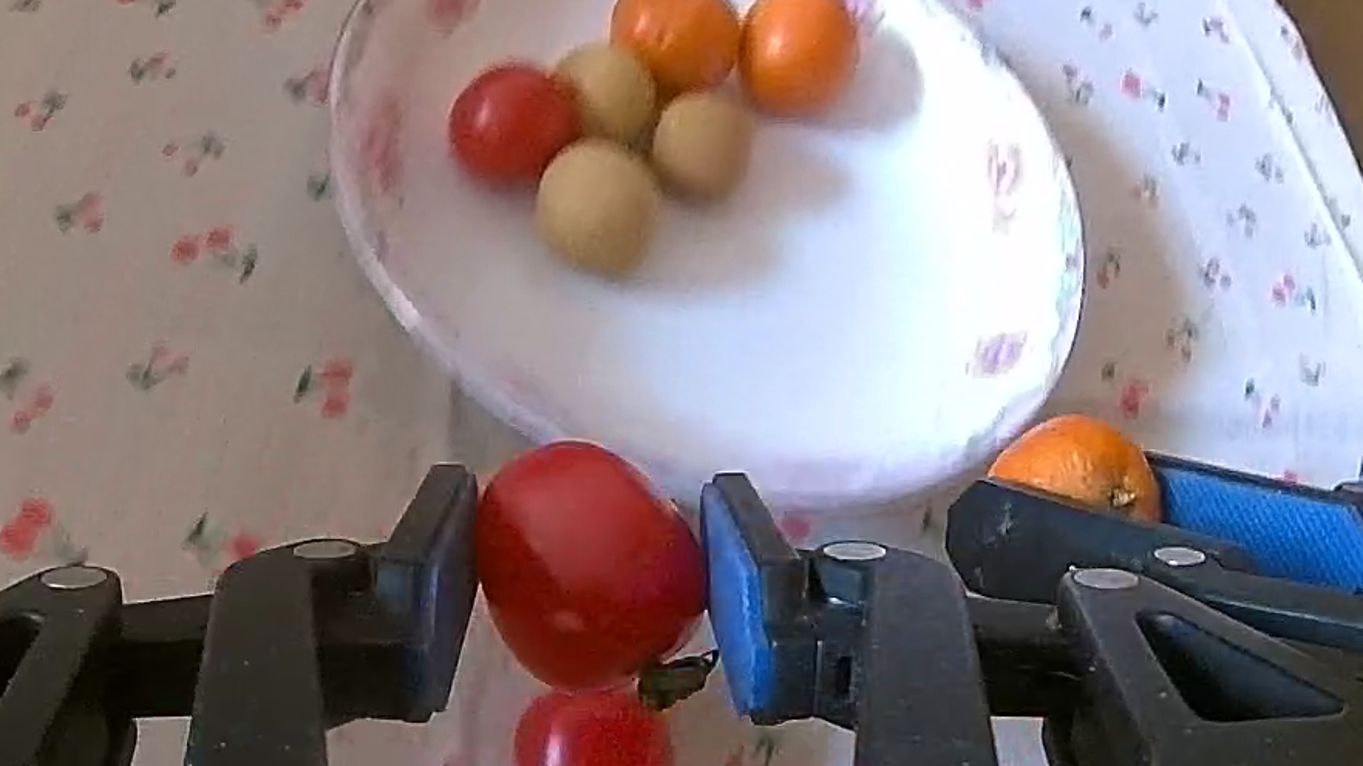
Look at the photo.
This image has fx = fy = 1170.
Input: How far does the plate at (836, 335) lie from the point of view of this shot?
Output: It's roughly 27.0 cm from the lens.
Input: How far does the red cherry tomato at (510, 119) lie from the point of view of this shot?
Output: It's roughly 25.6 cm from the lens.
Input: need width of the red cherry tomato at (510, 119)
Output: Maybe 2.9 cm.
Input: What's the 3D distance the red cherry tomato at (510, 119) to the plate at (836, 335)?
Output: It comes to 9.1 cm.
